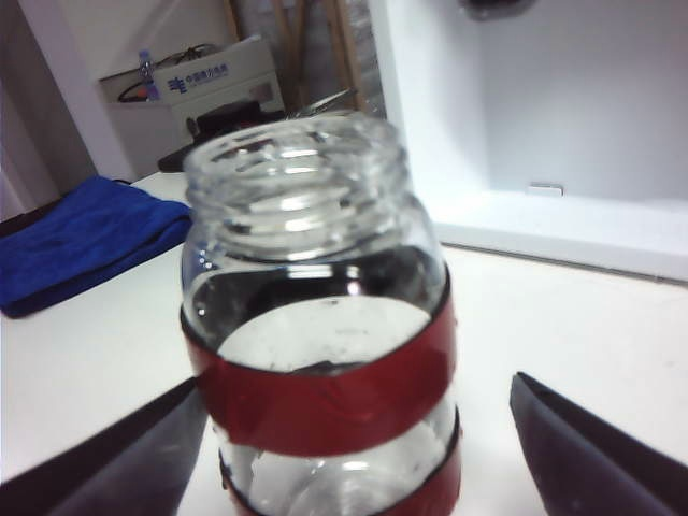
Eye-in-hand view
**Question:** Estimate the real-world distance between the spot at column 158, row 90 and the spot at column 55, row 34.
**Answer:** 57 cm

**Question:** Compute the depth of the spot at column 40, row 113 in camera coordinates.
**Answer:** 356 cm

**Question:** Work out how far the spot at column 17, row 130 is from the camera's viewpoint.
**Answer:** 345 cm

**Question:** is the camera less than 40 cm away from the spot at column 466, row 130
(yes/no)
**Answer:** yes

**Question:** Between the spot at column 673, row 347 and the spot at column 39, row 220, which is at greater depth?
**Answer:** the spot at column 39, row 220

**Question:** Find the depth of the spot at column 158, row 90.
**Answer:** 173 cm

